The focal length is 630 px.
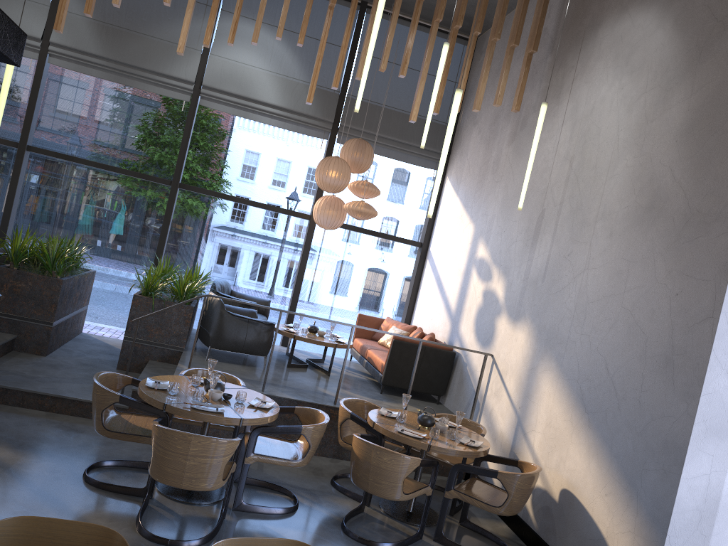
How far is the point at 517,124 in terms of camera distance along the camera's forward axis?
25.1 ft

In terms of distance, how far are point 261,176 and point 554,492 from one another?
2251 centimetres

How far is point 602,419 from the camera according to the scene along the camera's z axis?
4.83m

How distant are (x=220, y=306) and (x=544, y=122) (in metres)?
4.20

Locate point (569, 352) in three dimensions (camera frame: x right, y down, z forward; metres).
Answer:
(1.78, 0.69, 5.46)

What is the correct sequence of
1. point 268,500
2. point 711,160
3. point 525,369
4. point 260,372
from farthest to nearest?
1. point 260,372
2. point 525,369
3. point 268,500
4. point 711,160

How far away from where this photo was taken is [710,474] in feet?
13.1

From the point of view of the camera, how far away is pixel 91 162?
889 cm

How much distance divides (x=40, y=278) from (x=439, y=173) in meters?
4.86

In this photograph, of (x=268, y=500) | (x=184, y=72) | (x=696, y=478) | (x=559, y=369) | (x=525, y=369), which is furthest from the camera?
(x=184, y=72)

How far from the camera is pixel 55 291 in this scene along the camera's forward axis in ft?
23.5

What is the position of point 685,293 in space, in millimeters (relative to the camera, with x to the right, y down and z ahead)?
(2183, 142, 4278)

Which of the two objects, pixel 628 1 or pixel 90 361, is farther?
pixel 90 361

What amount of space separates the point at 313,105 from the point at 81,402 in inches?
214

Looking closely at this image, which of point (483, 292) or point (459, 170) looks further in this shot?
point (459, 170)

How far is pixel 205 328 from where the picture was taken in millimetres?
7379

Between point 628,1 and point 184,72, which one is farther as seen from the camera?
point 184,72

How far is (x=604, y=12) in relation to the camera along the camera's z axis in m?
6.21

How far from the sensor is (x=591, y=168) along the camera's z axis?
5.79 m

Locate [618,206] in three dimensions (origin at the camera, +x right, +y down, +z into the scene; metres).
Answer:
(2.12, -0.55, 5.26)

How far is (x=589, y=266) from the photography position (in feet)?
18.0

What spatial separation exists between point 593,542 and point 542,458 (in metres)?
0.96

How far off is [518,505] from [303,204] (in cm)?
2250
